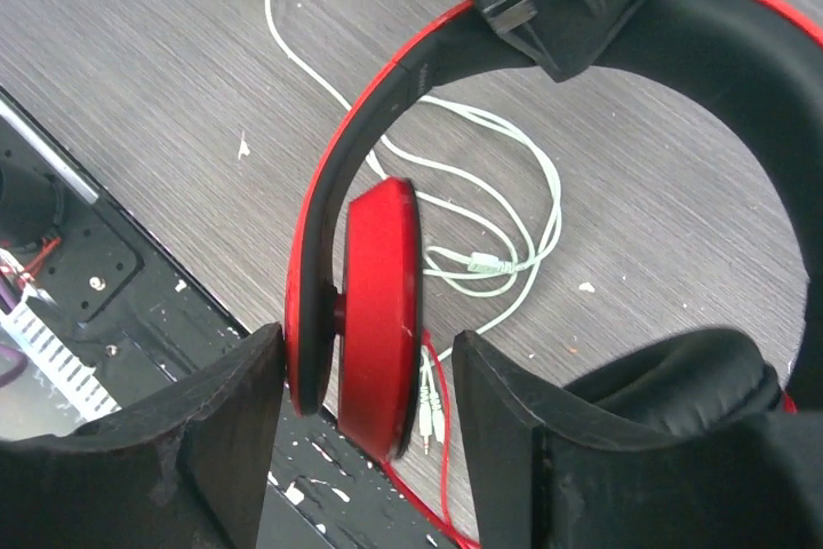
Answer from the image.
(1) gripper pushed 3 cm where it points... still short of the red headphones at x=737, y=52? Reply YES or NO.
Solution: YES.
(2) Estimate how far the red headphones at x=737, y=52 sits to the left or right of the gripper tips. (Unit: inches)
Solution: Right by 4.6 in.
